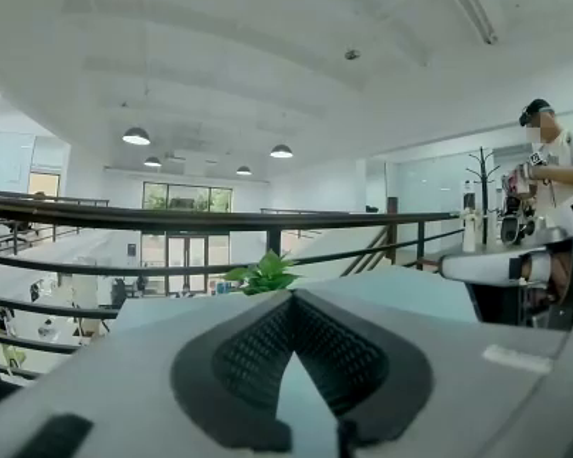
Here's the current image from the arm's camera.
The real-world distance between point (136, 48) and point (341, 81) is approximately 3.83 meters.
The distance from the camera to point (165, 51) comes out to 2.57 meters.
Point (136, 48) is at a depth of 2.36 meters.
